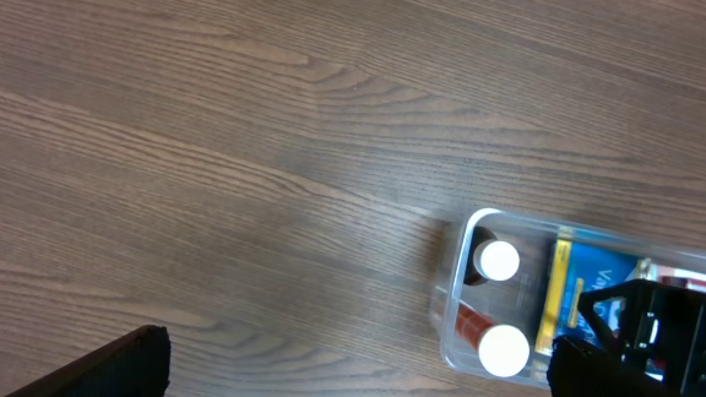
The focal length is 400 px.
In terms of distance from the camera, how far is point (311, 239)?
401mm

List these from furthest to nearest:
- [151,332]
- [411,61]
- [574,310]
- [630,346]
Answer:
1. [411,61]
2. [574,310]
3. [630,346]
4. [151,332]

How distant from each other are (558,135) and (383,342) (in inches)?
11.22

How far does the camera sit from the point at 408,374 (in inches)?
15.59

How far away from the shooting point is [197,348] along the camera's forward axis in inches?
15.28

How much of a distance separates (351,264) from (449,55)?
24.1 centimetres

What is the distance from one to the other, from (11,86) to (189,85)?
0.569 ft

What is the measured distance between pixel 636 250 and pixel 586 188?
85 millimetres

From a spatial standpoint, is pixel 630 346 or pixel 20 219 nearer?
pixel 630 346

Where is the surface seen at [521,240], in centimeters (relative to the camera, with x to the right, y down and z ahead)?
(17.6, 4.4, 41.1)

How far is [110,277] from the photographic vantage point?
1.276 ft

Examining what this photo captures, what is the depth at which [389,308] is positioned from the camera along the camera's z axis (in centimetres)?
40.0

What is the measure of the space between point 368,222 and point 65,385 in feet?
1.137

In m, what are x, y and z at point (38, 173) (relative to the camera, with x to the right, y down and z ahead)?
(-0.310, -0.025, 0.393)

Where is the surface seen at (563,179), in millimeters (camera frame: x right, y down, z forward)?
(223, -20, 418)

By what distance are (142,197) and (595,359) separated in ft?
1.347

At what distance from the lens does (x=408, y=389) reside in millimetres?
395

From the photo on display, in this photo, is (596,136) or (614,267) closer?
(614,267)

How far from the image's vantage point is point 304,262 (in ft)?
1.309

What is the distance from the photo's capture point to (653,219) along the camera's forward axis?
0.420m

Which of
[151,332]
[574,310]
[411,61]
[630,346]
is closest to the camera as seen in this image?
[151,332]

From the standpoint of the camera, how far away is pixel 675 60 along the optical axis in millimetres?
434

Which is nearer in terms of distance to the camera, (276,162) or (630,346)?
(630,346)
